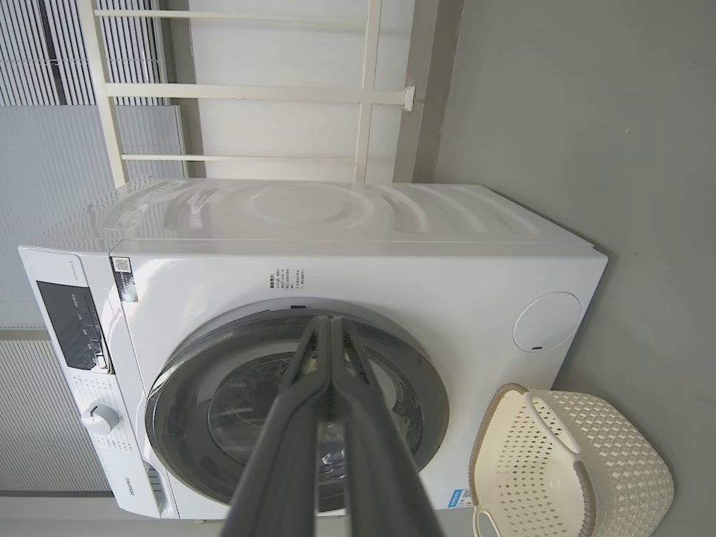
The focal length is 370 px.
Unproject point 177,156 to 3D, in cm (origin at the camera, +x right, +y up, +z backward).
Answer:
(-57.0, 35.3, -109.8)

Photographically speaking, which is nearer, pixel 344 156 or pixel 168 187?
pixel 168 187

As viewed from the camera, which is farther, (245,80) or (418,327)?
(245,80)

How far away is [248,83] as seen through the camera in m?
1.092

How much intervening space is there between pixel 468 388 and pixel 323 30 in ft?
3.438

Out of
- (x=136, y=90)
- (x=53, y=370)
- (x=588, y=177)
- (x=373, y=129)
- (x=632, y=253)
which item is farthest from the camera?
(x=53, y=370)

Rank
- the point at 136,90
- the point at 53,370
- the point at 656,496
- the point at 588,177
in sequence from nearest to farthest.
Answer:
the point at 656,496 < the point at 588,177 < the point at 136,90 < the point at 53,370

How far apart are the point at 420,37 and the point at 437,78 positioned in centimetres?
14.5

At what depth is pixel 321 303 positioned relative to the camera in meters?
0.470

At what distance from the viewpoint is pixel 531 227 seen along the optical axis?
0.594m

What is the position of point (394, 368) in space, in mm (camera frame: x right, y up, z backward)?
(48, -135, -500)

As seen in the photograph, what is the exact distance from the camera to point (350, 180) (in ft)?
4.026

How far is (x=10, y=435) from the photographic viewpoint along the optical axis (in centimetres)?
156.0

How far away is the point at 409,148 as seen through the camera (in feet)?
3.786

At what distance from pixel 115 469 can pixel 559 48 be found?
1.067 m

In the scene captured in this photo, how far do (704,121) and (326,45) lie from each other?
965 millimetres

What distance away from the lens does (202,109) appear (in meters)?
1.068

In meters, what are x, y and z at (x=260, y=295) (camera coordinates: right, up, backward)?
(-0.127, -0.036, -0.468)

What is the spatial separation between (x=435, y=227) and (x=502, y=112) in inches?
17.29

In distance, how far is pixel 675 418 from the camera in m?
0.450

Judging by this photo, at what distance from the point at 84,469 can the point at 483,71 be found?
2.433 meters

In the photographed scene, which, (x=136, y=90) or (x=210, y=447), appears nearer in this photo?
(x=210, y=447)

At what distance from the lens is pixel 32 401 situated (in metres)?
1.492
